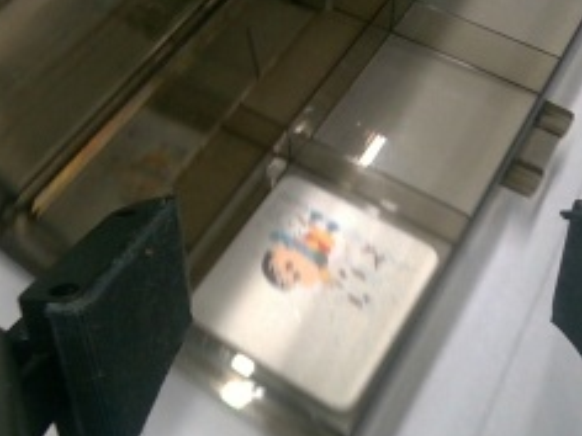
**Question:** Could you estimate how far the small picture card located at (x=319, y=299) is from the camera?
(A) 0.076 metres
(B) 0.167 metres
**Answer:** B

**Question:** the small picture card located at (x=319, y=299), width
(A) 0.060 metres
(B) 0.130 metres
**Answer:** A

